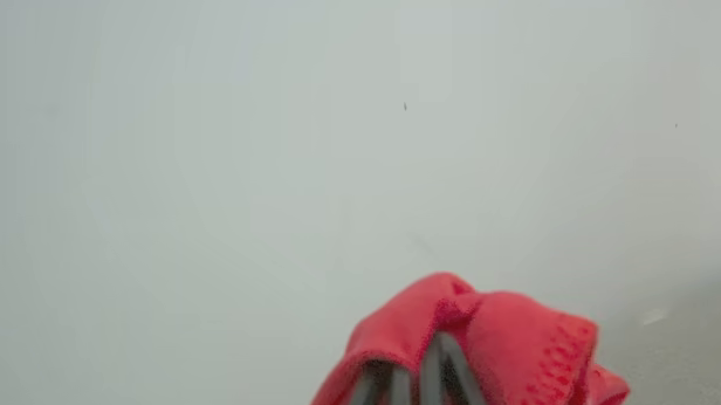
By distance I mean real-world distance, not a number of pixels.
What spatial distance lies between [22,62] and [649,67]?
76.7 centimetres

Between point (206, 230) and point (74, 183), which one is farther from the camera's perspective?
point (206, 230)

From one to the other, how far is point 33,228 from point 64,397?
16.9cm

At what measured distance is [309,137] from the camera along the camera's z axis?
0.622 meters

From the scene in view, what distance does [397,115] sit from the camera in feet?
2.178

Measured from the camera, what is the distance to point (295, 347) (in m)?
0.660

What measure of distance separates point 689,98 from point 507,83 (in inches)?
14.66

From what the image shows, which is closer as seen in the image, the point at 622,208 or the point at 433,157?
the point at 433,157

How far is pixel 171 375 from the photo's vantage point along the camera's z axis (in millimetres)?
597

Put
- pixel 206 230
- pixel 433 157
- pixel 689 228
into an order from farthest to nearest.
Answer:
pixel 689 228 > pixel 433 157 > pixel 206 230

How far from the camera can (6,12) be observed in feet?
1.595

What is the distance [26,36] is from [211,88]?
0.149 metres

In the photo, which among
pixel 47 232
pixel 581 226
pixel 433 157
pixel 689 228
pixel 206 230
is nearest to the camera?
pixel 47 232

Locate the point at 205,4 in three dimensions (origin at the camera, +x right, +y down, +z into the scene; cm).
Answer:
(-13.6, -17.3, 55.3)

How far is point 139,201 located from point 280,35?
8.16 inches

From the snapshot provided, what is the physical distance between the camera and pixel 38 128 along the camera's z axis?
1.667 feet

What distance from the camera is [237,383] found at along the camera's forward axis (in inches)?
24.94

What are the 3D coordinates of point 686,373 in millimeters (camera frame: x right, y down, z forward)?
(329, 170, 532)

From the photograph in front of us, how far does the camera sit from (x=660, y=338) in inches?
23.48

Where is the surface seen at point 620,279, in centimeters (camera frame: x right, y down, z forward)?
(43.4, 12.5, 91.6)

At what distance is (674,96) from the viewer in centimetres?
87.3

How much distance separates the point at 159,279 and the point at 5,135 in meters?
0.177

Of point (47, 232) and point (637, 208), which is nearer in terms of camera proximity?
point (47, 232)
